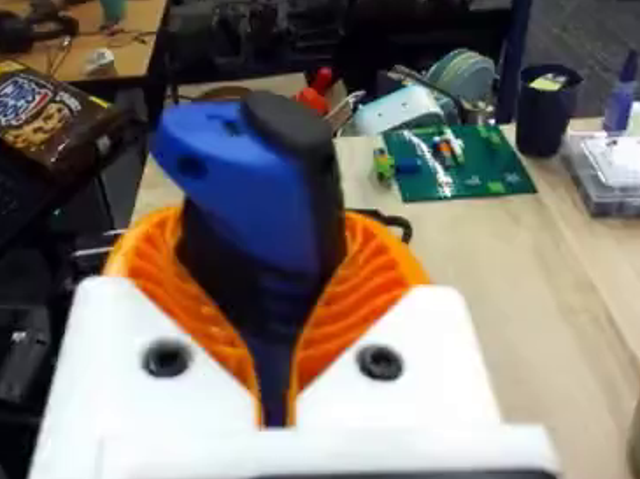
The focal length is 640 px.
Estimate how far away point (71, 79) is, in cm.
138.6
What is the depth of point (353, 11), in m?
2.254
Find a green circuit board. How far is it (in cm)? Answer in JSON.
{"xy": [483, 174], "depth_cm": 83.2}
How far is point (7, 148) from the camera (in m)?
0.931
